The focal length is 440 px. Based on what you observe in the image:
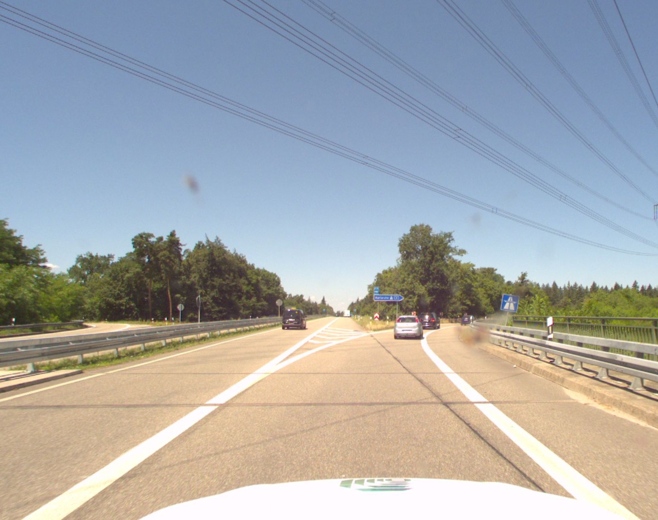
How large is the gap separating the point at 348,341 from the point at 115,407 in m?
16.3

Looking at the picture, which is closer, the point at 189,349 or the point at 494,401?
the point at 494,401

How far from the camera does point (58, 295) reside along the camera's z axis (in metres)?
57.3

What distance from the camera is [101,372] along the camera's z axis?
11.8 metres

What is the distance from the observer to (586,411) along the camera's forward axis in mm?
6226

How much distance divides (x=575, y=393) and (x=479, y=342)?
12.0 m

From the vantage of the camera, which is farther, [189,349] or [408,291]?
[408,291]

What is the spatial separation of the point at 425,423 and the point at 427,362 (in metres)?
7.68

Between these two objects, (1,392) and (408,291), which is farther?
(408,291)

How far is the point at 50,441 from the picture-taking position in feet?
17.7

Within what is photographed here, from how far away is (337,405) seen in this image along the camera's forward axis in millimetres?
7058

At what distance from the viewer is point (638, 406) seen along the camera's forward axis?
18.9 feet

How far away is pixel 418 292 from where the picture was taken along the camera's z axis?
6569 cm

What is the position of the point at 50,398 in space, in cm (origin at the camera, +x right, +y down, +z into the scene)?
(-497, 249, 821)

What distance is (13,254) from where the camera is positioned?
206ft

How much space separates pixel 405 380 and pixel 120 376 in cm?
690

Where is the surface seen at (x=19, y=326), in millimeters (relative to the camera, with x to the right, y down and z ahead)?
(-29037, 6440, 44238)

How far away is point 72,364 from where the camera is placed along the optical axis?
12.7 meters

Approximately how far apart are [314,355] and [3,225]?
63.1m

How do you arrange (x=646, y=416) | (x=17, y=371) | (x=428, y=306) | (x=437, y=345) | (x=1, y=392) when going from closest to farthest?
(x=646, y=416), (x=1, y=392), (x=17, y=371), (x=437, y=345), (x=428, y=306)

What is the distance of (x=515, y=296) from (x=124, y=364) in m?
18.0

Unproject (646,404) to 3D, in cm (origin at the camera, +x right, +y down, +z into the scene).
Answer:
(465, 207, 581)

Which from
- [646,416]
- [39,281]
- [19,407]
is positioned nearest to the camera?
[646,416]
